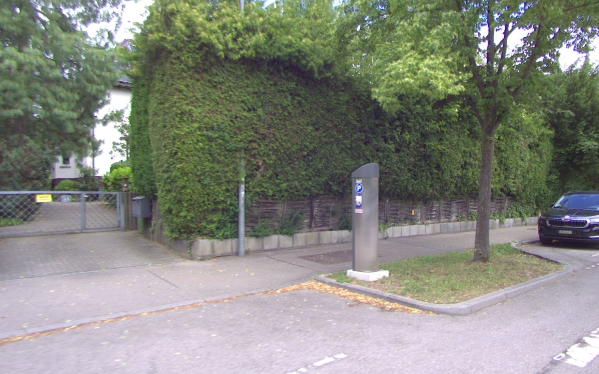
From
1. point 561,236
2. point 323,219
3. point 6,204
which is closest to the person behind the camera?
point 323,219

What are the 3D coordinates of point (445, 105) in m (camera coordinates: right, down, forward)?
(4.44, -2.40, 12.15)

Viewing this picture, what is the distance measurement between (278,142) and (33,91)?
32.0 feet

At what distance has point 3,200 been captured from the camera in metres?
12.9

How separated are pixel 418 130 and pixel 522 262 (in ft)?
16.8

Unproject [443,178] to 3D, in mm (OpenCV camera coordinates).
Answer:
(4548, -251, 12563)

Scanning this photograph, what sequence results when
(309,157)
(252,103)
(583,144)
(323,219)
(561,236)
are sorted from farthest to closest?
(583,144) → (561,236) → (323,219) → (309,157) → (252,103)

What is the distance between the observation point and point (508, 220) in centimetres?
1581

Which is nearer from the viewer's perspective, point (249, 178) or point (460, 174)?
point (249, 178)

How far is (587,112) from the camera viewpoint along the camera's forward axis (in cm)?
1633

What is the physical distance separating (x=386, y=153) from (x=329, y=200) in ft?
6.82

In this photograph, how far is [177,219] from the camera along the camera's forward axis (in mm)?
8279

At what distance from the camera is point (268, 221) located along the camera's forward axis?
914 cm

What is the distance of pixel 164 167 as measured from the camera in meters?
8.28

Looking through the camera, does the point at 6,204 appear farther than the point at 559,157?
No

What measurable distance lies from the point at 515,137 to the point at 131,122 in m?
13.3

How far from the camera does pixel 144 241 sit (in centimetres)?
1035

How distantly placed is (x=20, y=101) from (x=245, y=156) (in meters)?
9.03

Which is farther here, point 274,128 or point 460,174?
point 460,174

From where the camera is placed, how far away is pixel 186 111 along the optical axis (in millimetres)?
7641

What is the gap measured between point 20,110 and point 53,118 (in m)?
0.96

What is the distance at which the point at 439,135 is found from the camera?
1217 centimetres

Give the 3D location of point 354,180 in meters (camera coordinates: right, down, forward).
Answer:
(0.92, -0.11, 6.69)
